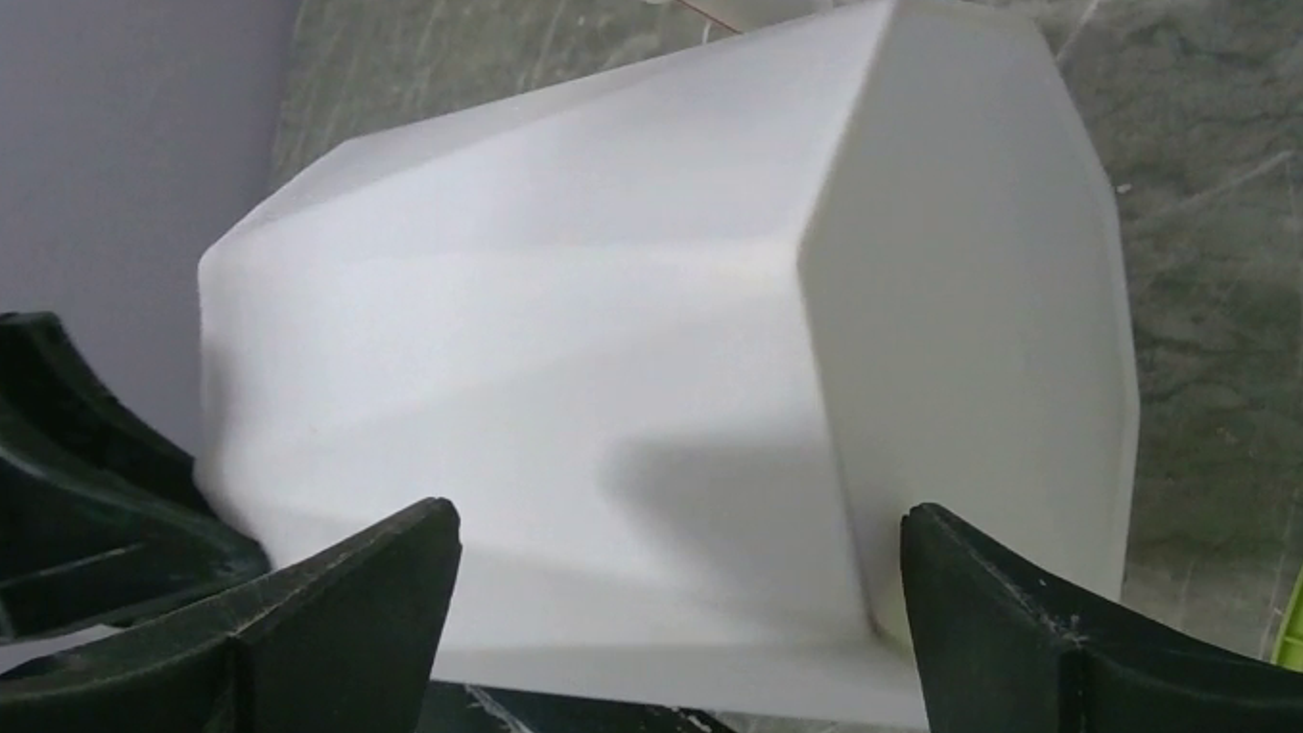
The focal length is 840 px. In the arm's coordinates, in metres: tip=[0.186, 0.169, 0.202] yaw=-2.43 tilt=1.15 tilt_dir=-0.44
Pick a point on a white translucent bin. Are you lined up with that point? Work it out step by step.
White translucent bin: at (689, 306)
Spot straight below the gripper: (712, 516)
Offset right in the picture: about 0.004 m
Offset up in the picture: about 0.038 m
Picture right, in the arm's axes = (cos(yaw), sin(yaw)) = (cos(-2.43), sin(-2.43)) = (-0.757, -0.653)
Picture up, in the arm's axes = (-sin(yaw), cos(yaw)) = (0.653, -0.757)
Move = offset right * picture right + offset up * picture up = 0.004 * (-0.757, -0.653) + 0.038 * (0.653, -0.757) = (0.022, -0.031) m
New position = tip + move = (0.186, 0.169) + (0.022, -0.031) = (0.208, 0.138) m
Distance to move = sqrt(0.022^2 + (-0.031)^2) = 0.038 m
Lined up (within 0.02 m)? 0.038 >= 0.02, so no
